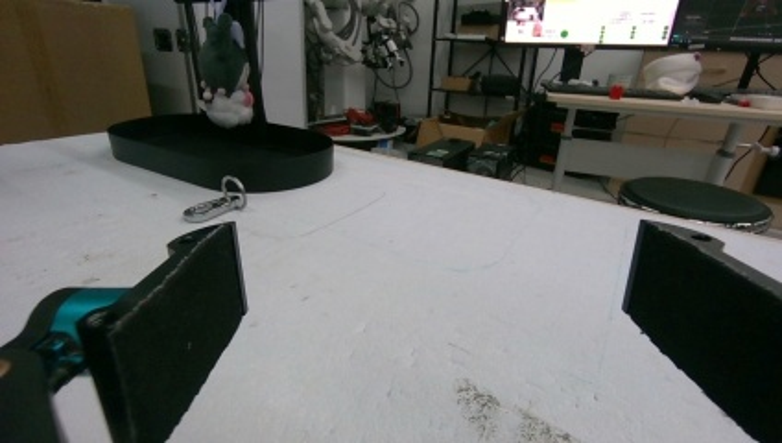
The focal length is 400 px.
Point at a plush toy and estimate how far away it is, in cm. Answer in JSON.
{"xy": [224, 67], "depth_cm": 45.6}
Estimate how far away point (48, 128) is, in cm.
152.0
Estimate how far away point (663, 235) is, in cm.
8.8
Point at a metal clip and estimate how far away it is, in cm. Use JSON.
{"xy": [213, 207], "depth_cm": 32.5}
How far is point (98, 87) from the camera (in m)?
1.641
